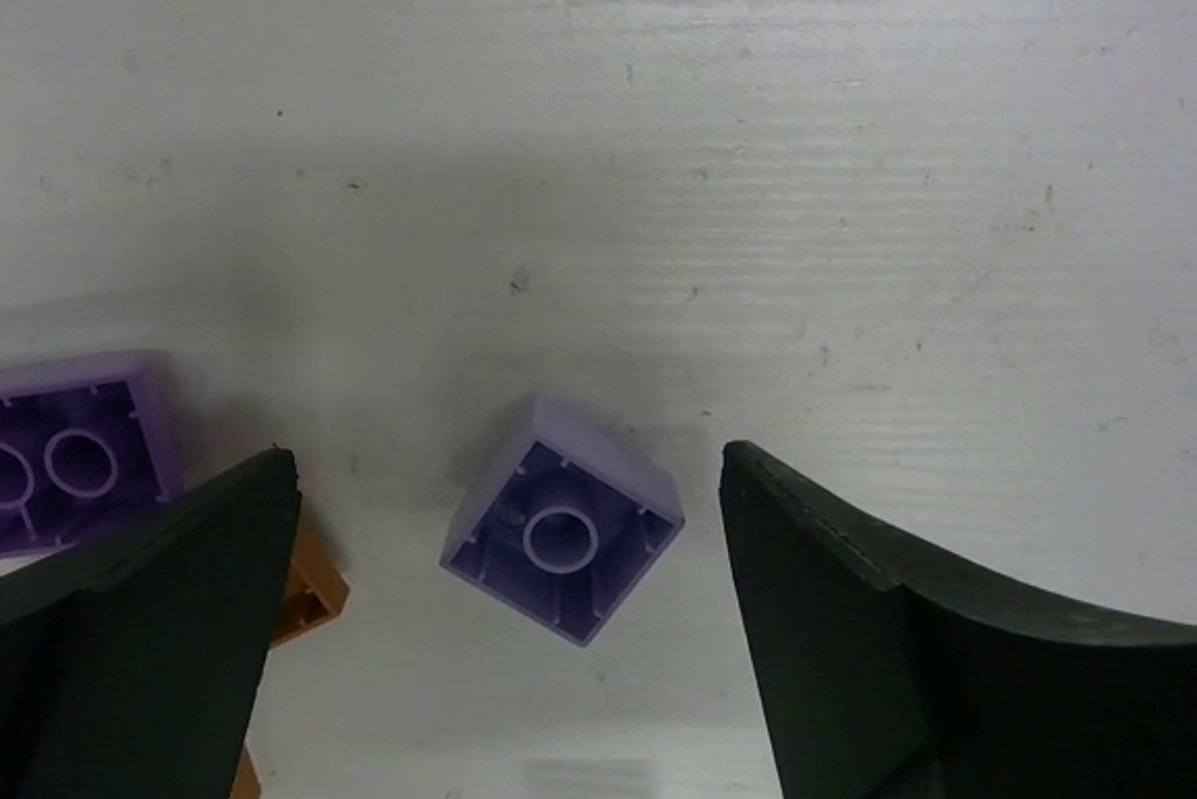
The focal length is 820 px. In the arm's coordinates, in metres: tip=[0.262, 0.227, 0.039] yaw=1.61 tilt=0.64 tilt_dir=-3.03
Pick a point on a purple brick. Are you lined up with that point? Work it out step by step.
Purple brick: at (567, 517)
Spot straight below the gripper: (508, 462)
Gap right in the image ~ 0.011 m
Gap up in the image ~ -0.011 m
Image right, in the arm's axes = (cos(yaw), sin(yaw)) = (cos(1.61), sin(1.61)) = (-0.039, 0.999)
Image up, in the arm's axes = (-sin(yaw), cos(yaw)) = (-0.999, -0.039)
Move = gap right * image right + gap up * image up = 0.011 * (-0.039, 0.999) + (-0.011) * (-0.999, -0.039) = (0.011, 0.011) m
New position = tip + move = (0.262, 0.227) + (0.011, 0.011) = (0.273, 0.238) m
Distance to move = sqrt(0.011**2 + 0.011**2) = 0.016 m
Lined up (within 0.02 m)? 0.016 < 0.02, so yes
